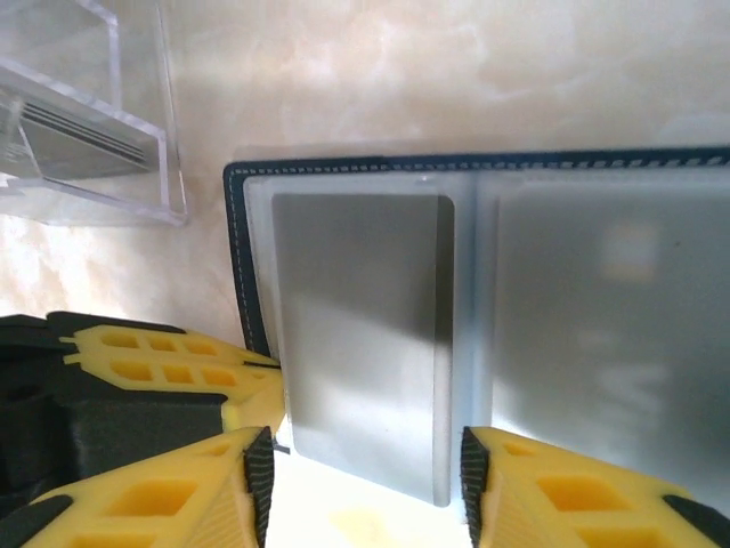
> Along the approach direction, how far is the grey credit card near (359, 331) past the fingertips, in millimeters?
approx. 37 mm
